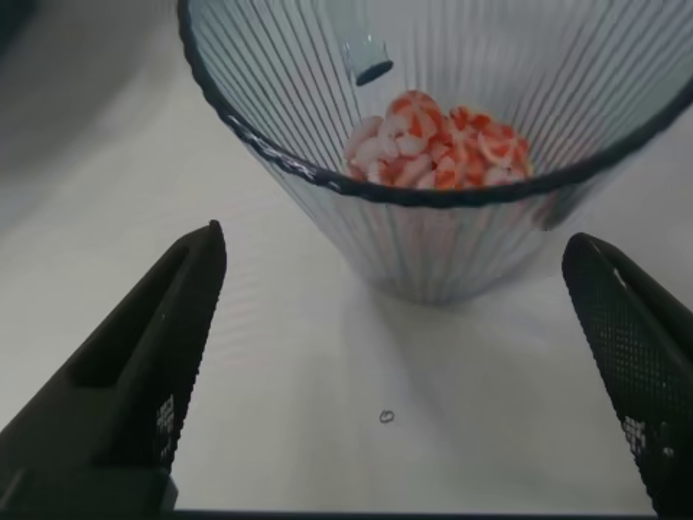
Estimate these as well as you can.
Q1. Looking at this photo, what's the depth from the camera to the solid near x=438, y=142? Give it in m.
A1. 0.160 metres.

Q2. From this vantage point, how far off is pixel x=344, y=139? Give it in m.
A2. 0.169 metres.

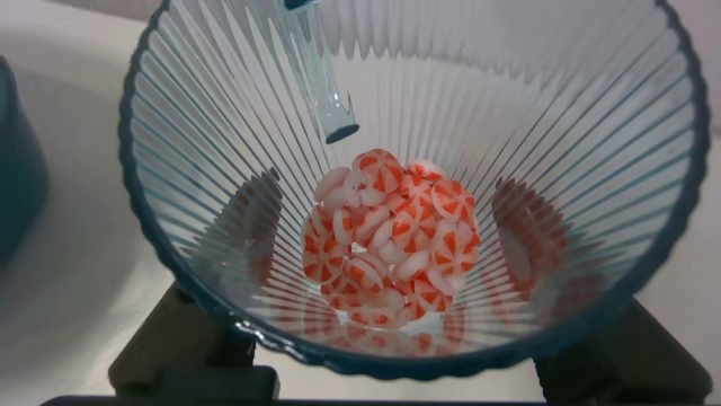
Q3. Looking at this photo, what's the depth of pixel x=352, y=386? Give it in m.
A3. 0.208 metres.

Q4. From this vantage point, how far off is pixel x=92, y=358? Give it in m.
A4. 0.200 metres.

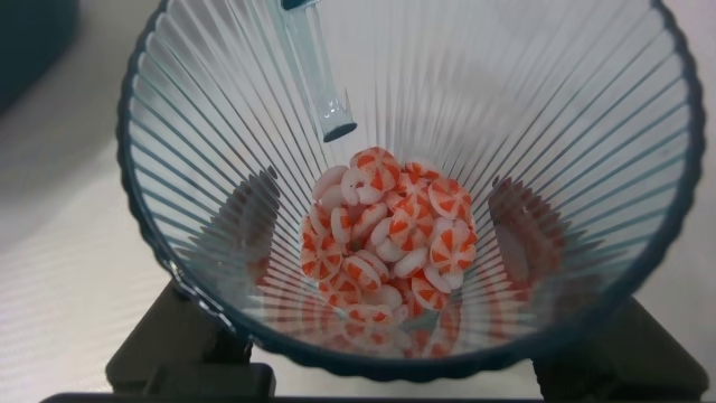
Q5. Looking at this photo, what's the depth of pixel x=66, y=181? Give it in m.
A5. 0.185 metres.

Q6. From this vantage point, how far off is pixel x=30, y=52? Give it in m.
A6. 0.191 metres.

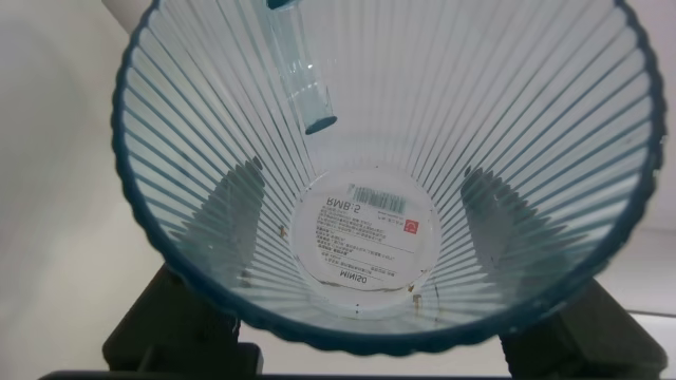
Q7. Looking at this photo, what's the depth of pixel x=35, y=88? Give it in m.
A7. 0.208 metres.

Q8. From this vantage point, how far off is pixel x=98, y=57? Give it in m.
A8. 0.259 metres.

